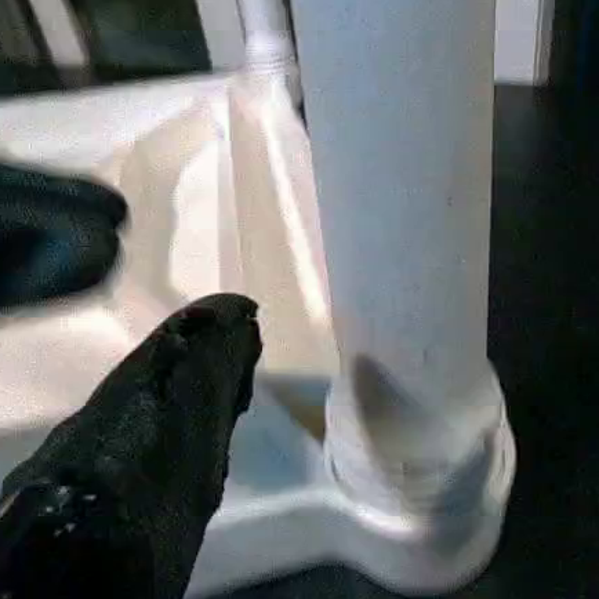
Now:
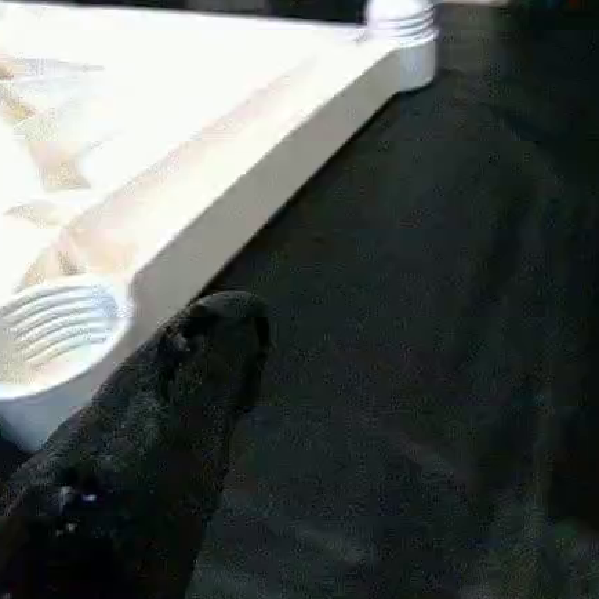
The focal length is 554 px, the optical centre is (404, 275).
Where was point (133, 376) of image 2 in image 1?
on the gripper
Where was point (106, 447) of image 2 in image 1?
on the gripper
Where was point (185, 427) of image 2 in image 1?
on the gripper
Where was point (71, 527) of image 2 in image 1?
on the gripper
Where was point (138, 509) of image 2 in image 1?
on the gripper
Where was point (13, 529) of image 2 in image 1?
on the gripper
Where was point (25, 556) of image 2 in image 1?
on the gripper
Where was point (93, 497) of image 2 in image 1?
on the gripper
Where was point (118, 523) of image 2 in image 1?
on the gripper
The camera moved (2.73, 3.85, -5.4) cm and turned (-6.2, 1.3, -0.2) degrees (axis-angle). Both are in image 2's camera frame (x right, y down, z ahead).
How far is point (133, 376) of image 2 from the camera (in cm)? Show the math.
In image 1: it moves with the camera, so can't triangulate
Estimated depth ≈ 6.8 cm
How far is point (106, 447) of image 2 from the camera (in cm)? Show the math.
In image 1: it moves with the camera, so can't triangulate
Estimated depth ≈ 5.8 cm
